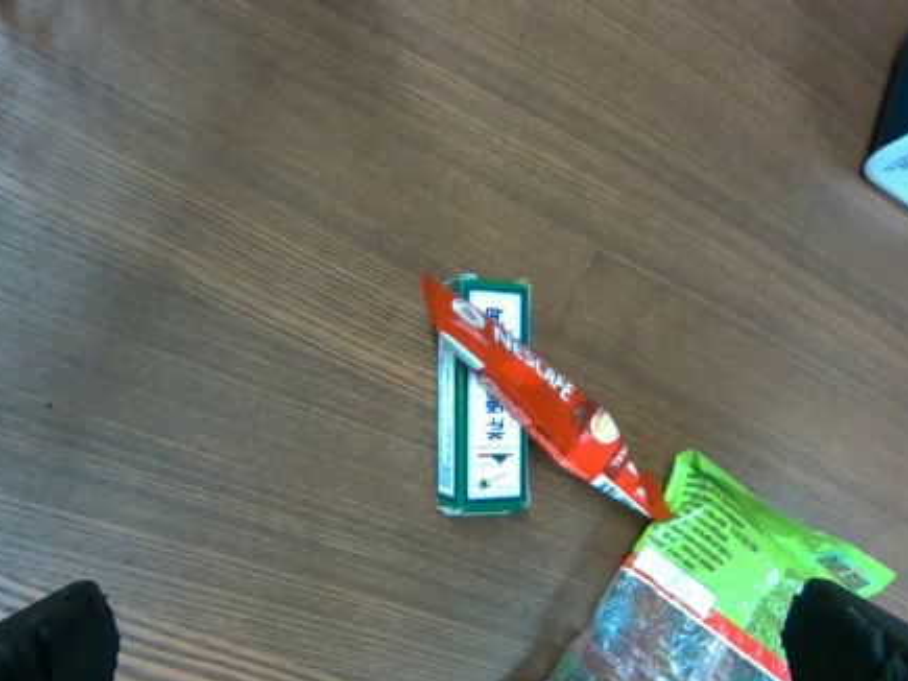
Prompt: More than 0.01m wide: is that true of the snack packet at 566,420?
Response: yes

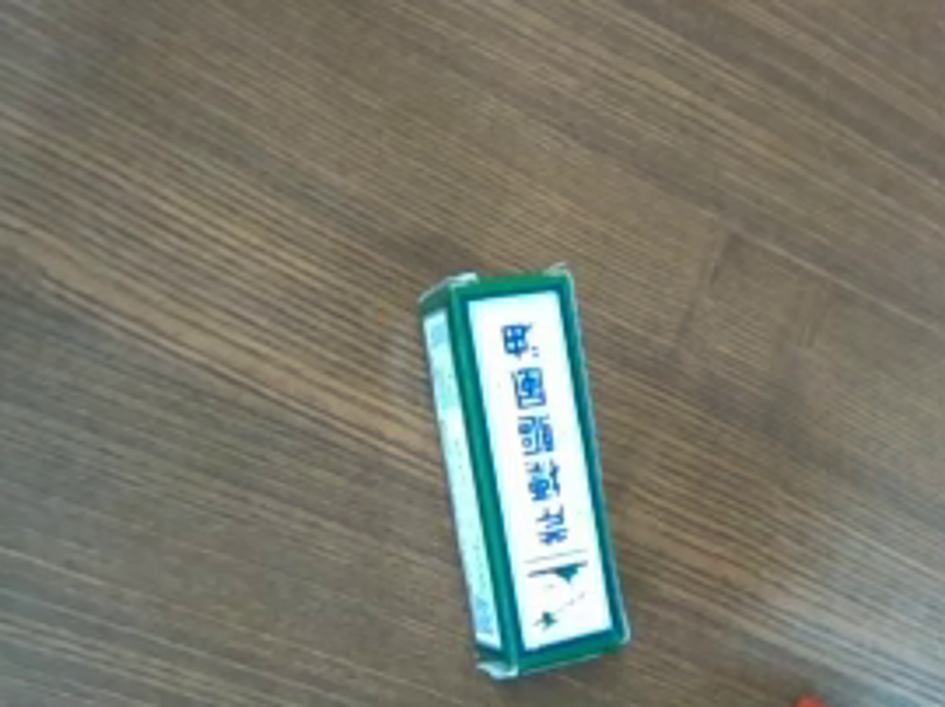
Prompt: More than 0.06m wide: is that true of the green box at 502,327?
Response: no

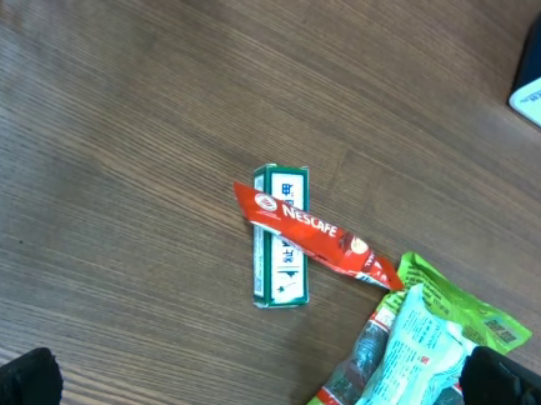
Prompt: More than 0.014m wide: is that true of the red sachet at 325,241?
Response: yes

